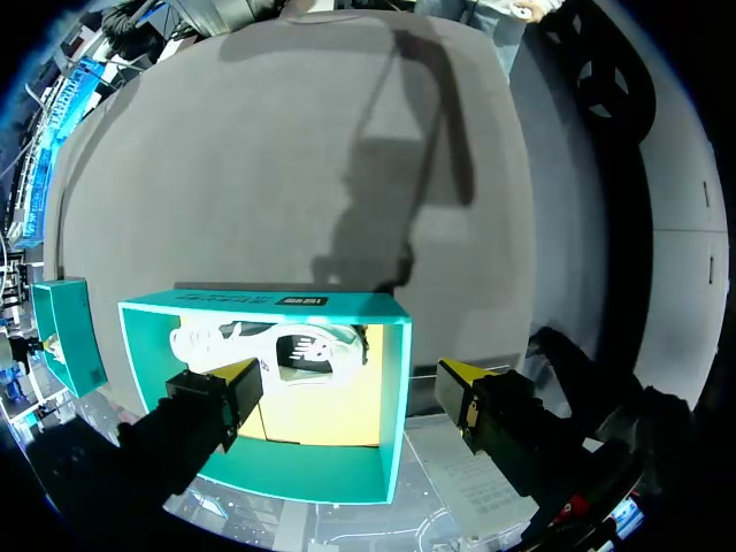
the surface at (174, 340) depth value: 26.3 cm
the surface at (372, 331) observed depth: 35.5 cm
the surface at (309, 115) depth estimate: 32.1 cm
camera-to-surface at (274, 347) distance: 24.6 cm
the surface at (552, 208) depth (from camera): 34.7 cm
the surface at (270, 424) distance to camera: 35.8 cm
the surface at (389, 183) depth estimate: 33.5 cm
